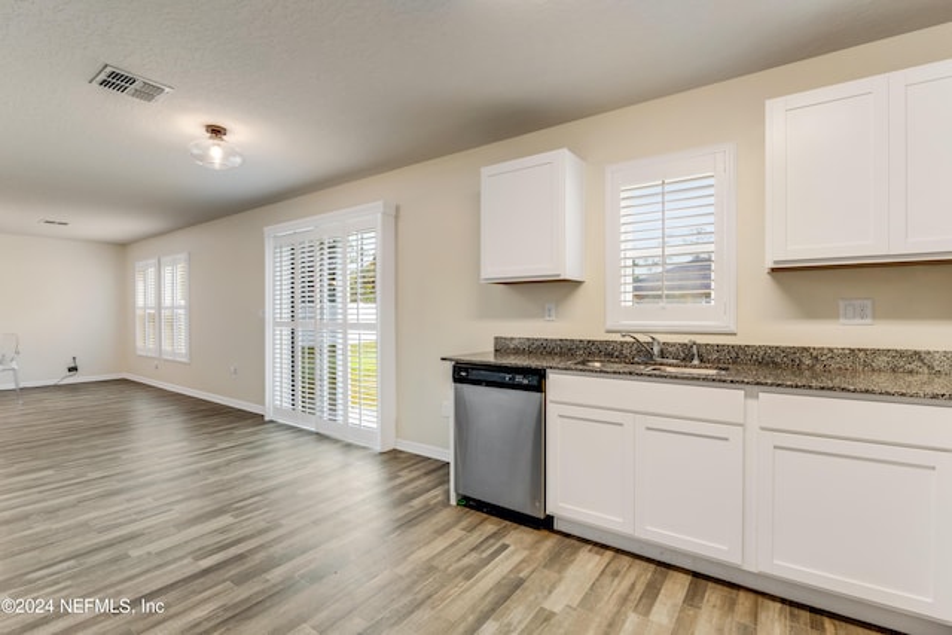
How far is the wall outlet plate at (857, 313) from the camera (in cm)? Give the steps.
Edge pixels: (838, 311), (873, 311)
Real span ≈ 17.1 cm
Apparent span = 873 - 838 = 35 px
Focal length ≈ 450 px
Distance = focal length * real span / apparent span = 450 * 17.1 / 35 = 219.9 cm
